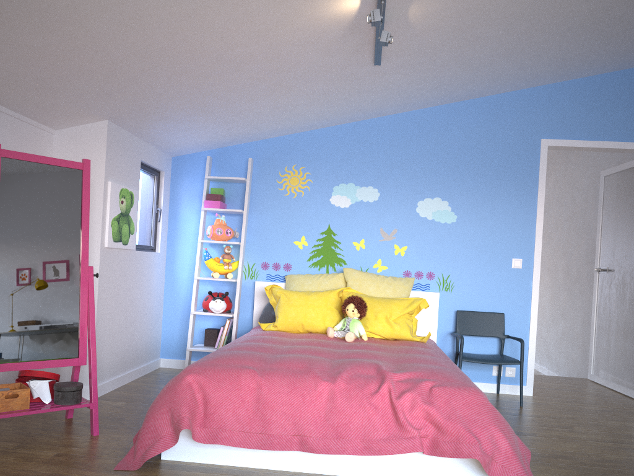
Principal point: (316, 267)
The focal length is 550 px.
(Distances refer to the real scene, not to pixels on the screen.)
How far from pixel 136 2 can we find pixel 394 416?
210 centimetres

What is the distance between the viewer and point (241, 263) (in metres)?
4.53

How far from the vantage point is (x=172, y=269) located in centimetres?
481

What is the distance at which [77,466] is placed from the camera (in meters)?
2.47

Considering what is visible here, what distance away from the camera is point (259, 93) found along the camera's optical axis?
3.59 metres

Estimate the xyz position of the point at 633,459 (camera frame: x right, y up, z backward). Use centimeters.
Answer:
(176, -106, -304)

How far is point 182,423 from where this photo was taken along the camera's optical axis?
2423mm

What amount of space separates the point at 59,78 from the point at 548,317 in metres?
6.43

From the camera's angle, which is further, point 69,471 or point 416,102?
point 416,102

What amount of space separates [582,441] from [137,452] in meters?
2.57

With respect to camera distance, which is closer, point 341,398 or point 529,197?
point 341,398

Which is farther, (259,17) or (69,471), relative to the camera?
(259,17)

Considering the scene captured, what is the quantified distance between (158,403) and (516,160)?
3.47m

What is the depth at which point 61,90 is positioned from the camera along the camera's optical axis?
3.03 metres

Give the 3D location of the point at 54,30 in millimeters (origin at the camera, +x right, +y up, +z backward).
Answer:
(-1143, 1034, -2390)

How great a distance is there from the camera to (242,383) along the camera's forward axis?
262 centimetres

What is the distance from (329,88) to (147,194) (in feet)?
5.79

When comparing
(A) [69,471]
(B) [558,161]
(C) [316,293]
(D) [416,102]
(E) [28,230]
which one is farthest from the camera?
(B) [558,161]

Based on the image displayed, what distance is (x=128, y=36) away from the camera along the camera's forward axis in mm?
2548

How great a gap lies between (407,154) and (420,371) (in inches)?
94.4

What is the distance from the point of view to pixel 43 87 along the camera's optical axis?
116 inches

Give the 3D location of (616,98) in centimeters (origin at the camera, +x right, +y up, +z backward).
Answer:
(246, 139, -450)

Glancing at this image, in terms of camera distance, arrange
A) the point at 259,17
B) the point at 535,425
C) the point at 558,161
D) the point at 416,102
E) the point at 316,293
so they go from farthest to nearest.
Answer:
the point at 558,161
the point at 416,102
the point at 316,293
the point at 535,425
the point at 259,17
